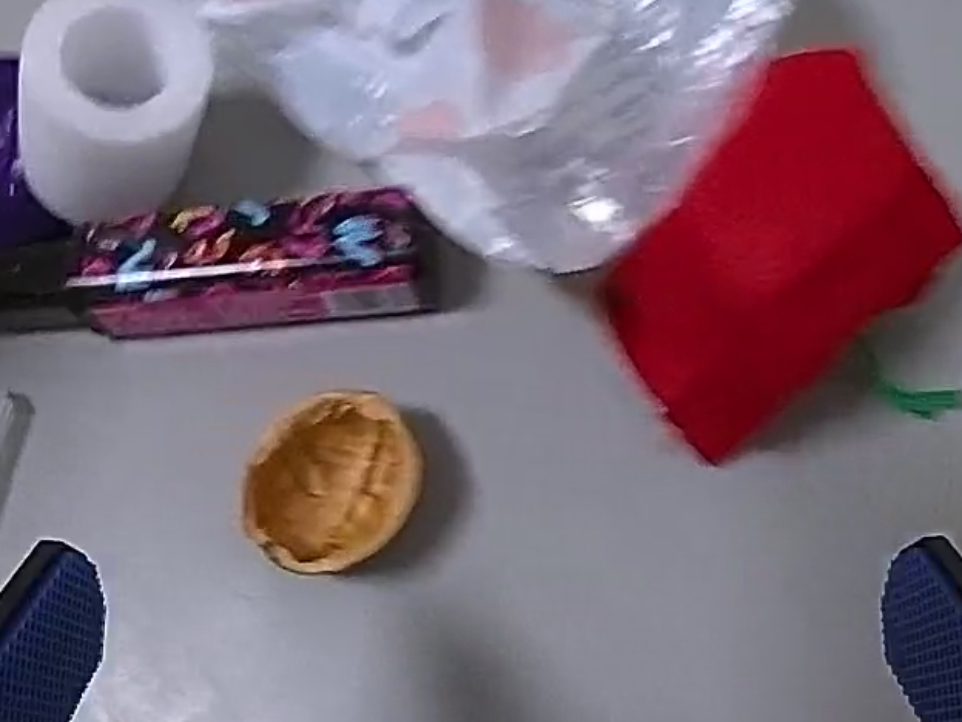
1. Which vertical edge of the frame is the closest one to the brown shell, left or right?
left
2. If the goal is to get the brown shell nearer the photo's vertical midline, should I tap its right or left side?
left
